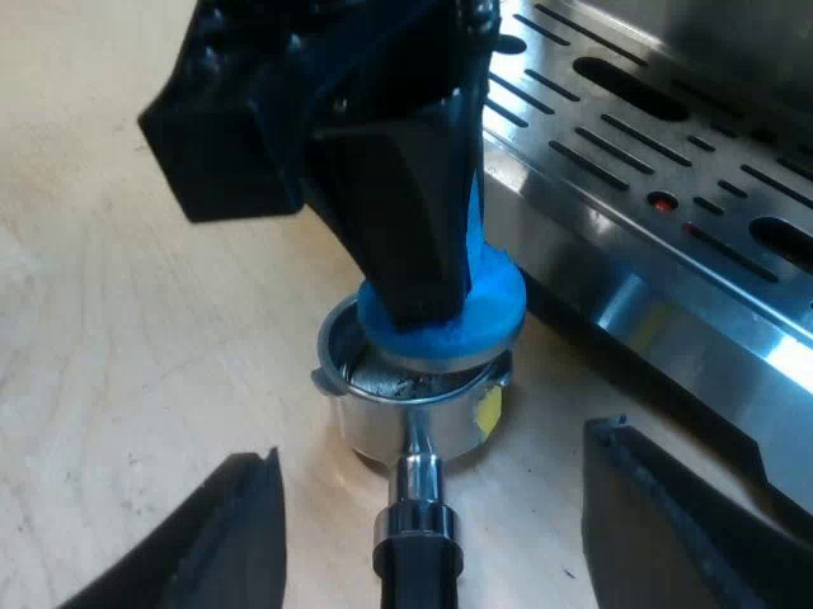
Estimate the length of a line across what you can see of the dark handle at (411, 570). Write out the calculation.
Real size ~ 2.3 cm
Edges: (376, 570), (460, 570)
Size in pixels = 460 - 376 = 84 px
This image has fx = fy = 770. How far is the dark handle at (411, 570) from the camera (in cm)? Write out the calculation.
Depth = focal length * real size / size in pixels = 770 * 2.3 / 84 = 21.1 cm
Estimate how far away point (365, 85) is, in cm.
15.3
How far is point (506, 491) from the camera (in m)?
0.257
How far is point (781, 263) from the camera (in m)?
0.258
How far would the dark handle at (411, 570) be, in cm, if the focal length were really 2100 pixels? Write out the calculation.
Depth = focal length * real size / size in pixels = 2100 * 2.3 / 84 = 57.5 cm
